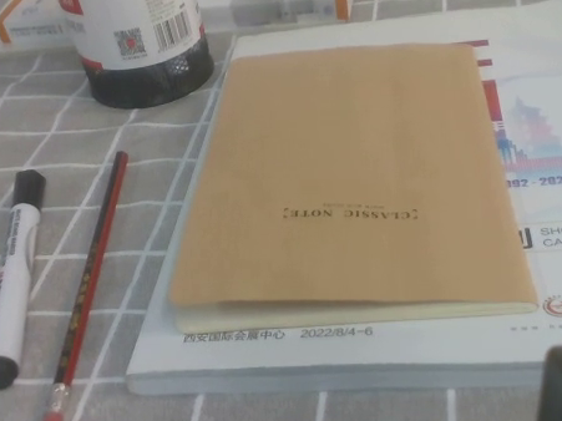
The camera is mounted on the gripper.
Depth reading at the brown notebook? 34.0 centimeters.
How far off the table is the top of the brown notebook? 3.0 centimeters.
